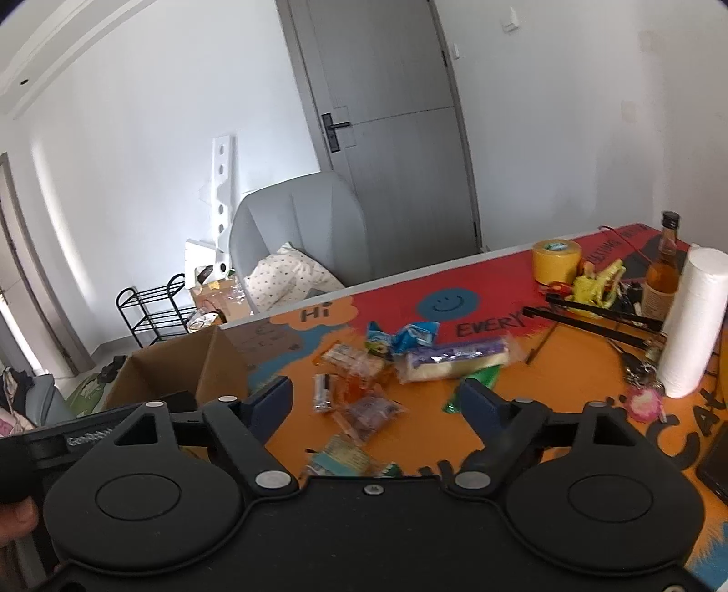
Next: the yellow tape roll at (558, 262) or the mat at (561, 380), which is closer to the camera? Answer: mat
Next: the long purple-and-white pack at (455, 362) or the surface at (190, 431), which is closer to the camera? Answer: surface at (190, 431)
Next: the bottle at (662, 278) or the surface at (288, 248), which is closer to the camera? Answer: bottle at (662, 278)
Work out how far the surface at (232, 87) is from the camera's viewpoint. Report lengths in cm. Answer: 157.1
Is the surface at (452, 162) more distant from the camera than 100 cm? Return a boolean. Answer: True
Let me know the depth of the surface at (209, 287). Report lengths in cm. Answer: 179.6
